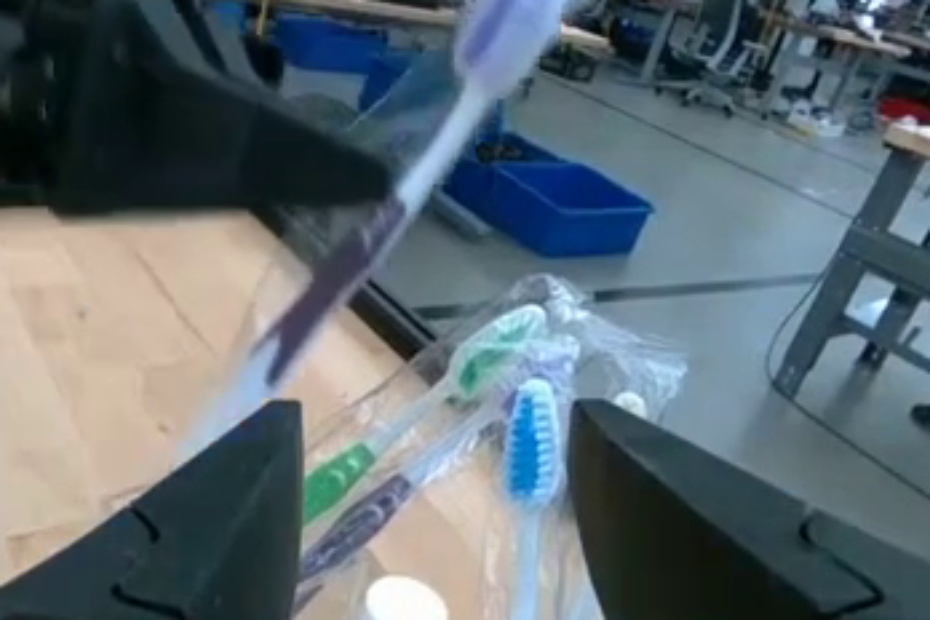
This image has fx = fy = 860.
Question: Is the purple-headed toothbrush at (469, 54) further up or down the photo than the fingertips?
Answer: In the photo, the purple-headed toothbrush at (469, 54) appears further up.

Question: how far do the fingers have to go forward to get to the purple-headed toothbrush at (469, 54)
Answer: About 9.9 cm, forward only.

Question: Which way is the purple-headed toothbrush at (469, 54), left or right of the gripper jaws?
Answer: Should be right.

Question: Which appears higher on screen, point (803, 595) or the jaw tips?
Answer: The jaw tips are higher in the photo.

